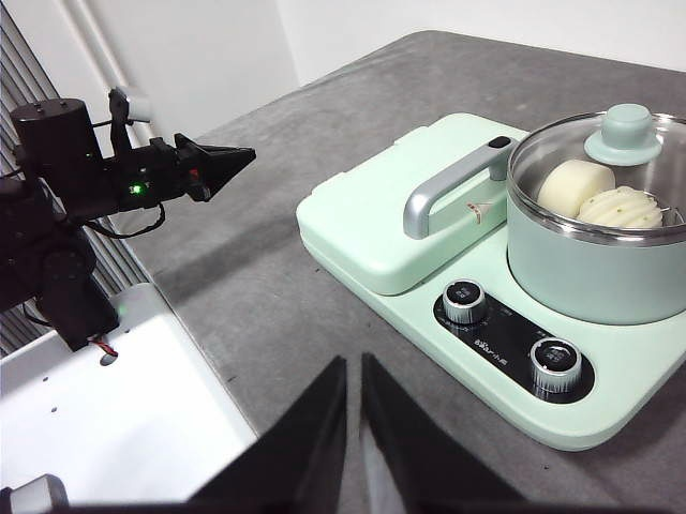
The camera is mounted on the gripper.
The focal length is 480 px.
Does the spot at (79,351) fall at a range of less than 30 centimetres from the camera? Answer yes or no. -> No
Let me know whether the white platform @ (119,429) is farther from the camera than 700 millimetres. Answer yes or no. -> No
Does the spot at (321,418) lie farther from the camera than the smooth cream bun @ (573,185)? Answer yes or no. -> No
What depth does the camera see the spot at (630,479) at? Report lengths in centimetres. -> 33.0 centimetres
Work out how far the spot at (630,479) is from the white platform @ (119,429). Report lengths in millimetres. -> 422 millimetres
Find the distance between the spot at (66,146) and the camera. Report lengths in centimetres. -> 41.6 centimetres
